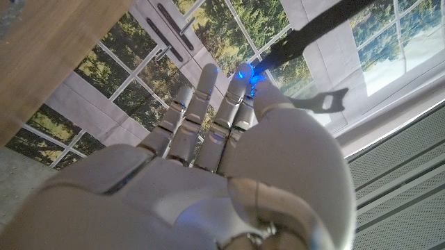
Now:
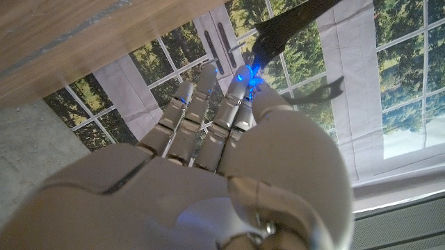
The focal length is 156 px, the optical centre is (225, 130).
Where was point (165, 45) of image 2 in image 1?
[109, 49]
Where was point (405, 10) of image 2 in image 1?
out of view
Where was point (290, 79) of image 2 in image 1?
[254, 44]
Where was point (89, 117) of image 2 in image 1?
[63, 148]
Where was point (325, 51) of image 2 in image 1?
[284, 1]
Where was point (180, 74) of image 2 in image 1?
[138, 75]
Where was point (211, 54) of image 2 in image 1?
[163, 43]
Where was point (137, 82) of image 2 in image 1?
[96, 98]
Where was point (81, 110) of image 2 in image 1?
[52, 145]
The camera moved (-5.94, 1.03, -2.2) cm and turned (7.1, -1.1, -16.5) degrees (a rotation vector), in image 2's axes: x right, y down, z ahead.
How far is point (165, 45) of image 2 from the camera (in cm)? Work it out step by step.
Same point in image 1: (109, 49)
Lens distortion: small, but non-square pixels can throw off triangulation
Estimated depth: about 48.2 cm
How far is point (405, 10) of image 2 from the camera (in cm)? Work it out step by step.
Same point in image 1: out of view, so can't triangulate
Estimated depth: about 43.2 cm
